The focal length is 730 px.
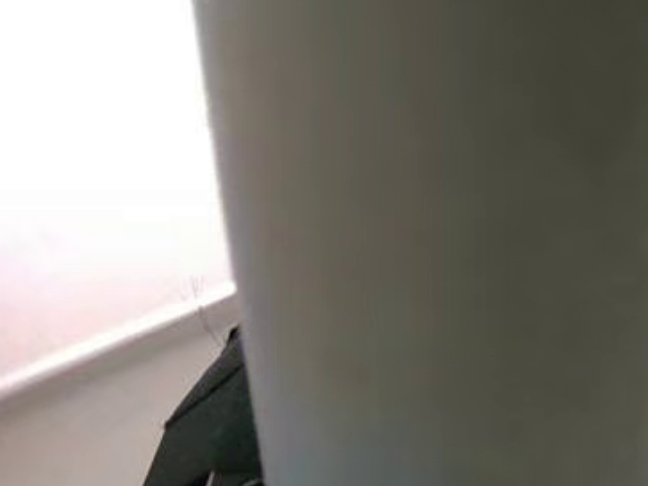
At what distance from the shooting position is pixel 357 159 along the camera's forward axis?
0.154 feet

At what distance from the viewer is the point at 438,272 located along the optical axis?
0.047m

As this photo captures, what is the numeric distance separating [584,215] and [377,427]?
0.076ft

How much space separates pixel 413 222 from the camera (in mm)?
47

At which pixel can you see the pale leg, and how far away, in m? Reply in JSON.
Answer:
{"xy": [570, 192], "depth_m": 0.042}

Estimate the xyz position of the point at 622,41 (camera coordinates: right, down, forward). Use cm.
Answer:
(1.7, -1.2, 3.9)

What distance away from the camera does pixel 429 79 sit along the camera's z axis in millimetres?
43

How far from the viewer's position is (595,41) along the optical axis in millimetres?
39

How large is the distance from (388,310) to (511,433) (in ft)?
0.041

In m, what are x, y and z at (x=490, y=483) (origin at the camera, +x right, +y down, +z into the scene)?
(0.012, 0.018, 0.053)

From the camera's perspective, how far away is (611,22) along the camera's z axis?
1.52 inches

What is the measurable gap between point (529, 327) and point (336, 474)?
0.072ft

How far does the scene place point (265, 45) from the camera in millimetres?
48

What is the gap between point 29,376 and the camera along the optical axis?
3.300 ft
